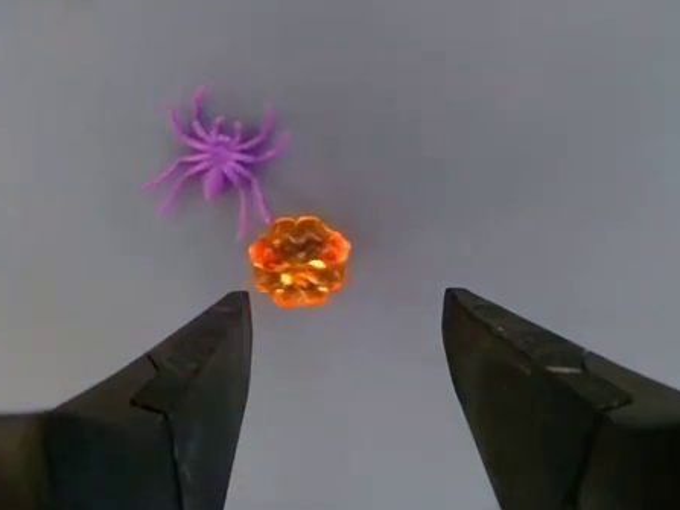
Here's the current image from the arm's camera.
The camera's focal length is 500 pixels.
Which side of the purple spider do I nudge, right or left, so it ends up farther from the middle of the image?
Right
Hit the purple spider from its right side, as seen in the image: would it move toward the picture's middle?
No
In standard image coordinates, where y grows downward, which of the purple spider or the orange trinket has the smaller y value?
The purple spider
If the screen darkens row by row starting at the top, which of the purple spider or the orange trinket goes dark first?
The purple spider
